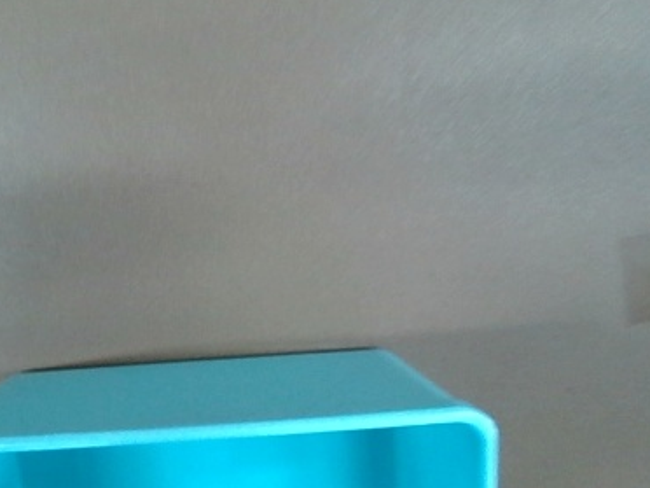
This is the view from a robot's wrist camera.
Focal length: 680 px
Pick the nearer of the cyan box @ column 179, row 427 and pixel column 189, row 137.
It looks like the cyan box @ column 179, row 427 is nearer.
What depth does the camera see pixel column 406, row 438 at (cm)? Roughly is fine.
Roughly 21 cm.
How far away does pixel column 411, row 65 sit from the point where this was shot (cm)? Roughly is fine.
I'd say 21 cm.
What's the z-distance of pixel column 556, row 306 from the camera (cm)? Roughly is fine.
23 cm.
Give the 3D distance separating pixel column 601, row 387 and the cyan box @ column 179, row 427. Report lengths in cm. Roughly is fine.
Approximately 15 cm.
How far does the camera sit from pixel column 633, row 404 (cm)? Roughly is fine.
The camera is 24 cm from pixel column 633, row 404.
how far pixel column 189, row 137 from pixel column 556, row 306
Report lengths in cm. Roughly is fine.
13 cm
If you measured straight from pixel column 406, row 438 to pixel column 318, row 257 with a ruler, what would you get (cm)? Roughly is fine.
approx 6 cm
